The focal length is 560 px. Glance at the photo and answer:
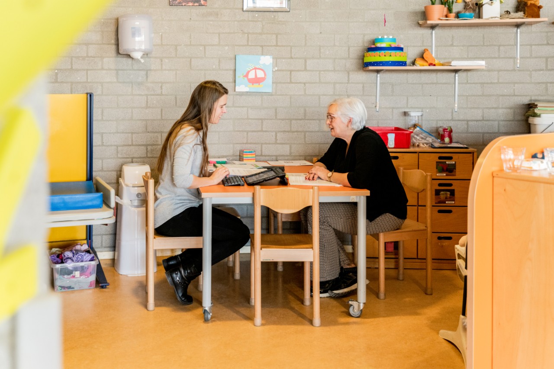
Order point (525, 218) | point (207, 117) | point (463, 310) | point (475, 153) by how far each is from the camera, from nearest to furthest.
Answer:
point (525, 218), point (463, 310), point (207, 117), point (475, 153)

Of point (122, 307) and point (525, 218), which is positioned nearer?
point (525, 218)

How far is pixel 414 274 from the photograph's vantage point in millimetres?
4258

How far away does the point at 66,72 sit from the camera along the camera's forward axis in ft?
14.7

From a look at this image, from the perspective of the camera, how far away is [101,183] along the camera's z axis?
155 inches

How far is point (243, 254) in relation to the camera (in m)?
4.88

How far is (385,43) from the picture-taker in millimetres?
4500

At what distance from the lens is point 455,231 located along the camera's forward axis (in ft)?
14.3

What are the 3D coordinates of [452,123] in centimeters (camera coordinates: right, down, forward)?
(151, -53, 478)

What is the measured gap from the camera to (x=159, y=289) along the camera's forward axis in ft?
12.6

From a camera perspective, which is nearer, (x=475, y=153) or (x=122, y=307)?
(x=122, y=307)

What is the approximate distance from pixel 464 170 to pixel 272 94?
65.7 inches

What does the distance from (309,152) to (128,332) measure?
233cm

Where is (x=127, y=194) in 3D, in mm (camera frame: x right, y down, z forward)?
(-1137, 79, 4246)

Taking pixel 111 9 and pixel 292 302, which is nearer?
pixel 292 302

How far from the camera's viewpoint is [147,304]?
340 cm

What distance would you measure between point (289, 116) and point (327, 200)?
1666mm

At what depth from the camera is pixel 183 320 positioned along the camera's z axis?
10.6 ft

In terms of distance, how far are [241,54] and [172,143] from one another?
1548 millimetres

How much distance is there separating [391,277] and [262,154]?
1.50 meters

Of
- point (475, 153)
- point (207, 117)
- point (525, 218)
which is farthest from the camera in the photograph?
point (475, 153)

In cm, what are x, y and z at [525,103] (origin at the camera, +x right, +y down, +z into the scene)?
(211, -69, 473)

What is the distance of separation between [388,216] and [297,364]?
4.31ft
